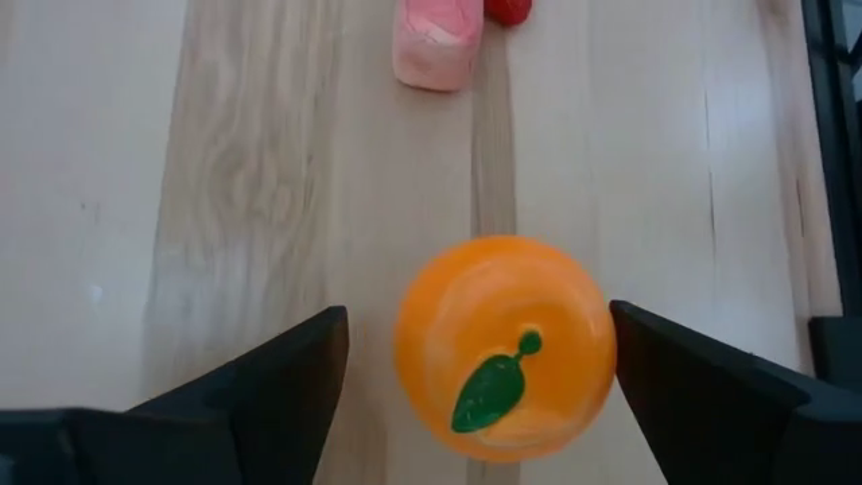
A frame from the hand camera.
Q: what depth is the toy orange at
Tell me briefly.
A: Maybe 89 millimeters.
Q: How far do the fingertips need to slide left or right to match up with the toy orange? Tell me briefly.
A: 5 millimeters right to line up with the toy orange.
